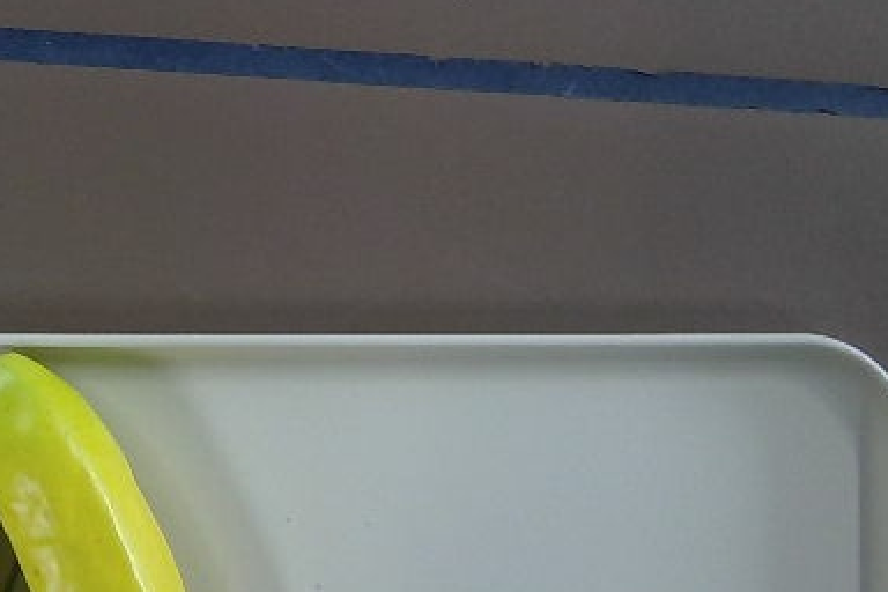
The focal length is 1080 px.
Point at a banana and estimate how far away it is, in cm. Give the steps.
Position in the image: (79, 523)
Endpoints: (31, 587), (164, 540)
Span in the image = √((164 − 31)² + (587 − 540)²) = 141 px
Actual span ≈ 3.7 cm
Distance from the camera = focal length × actual span / span in the image = 1080 × 3.7 / 141 = 28.3 cm
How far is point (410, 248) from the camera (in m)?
0.321
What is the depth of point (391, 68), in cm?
32.3
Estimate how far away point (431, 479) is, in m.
0.318
